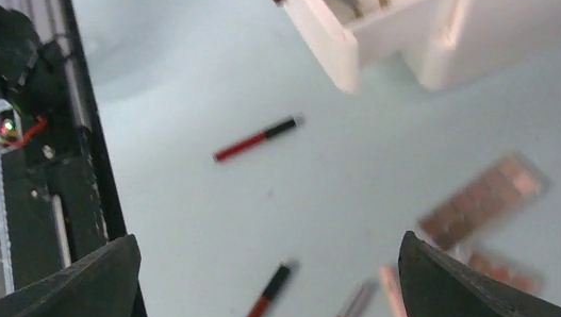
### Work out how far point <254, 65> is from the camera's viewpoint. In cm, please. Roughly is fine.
60

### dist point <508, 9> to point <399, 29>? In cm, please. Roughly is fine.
11

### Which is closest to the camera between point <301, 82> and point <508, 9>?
point <508, 9>

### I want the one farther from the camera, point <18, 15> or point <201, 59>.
point <201, 59>

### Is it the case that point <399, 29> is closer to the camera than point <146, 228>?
yes

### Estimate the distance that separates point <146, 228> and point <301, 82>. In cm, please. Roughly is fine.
26

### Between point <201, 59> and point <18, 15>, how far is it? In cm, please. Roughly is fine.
21

